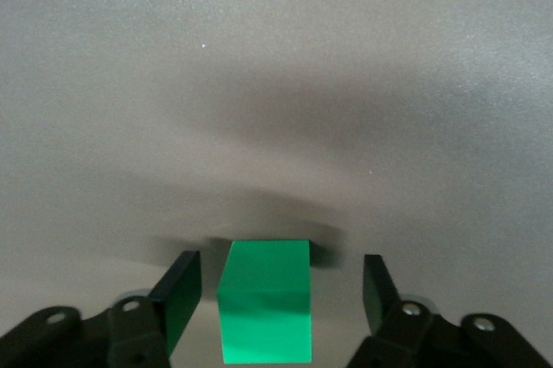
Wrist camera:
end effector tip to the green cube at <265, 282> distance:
3.5cm
